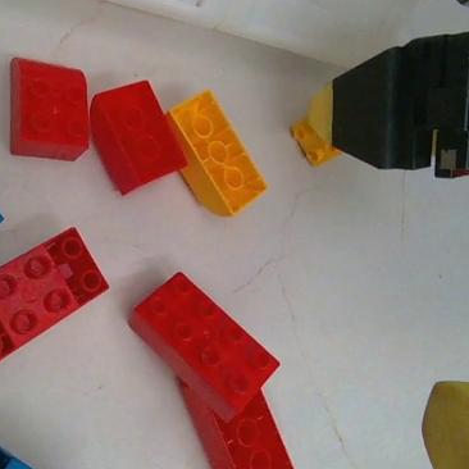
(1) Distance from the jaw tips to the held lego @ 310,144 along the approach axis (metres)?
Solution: 0.239 metres
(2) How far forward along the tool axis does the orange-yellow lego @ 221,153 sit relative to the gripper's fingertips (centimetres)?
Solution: 19.2 centimetres
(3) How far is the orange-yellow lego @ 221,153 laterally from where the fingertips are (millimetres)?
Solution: 28 millimetres right
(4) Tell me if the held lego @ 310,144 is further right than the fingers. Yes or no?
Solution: Yes
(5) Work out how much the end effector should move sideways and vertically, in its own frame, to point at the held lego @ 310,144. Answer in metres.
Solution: 0.090 metres right; 0.021 metres down
